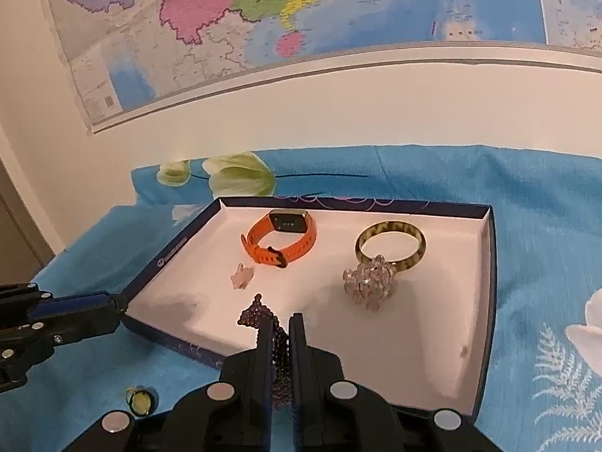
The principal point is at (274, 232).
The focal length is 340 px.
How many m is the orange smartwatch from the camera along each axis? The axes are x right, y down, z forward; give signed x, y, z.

(0.011, -0.021, 0.333)

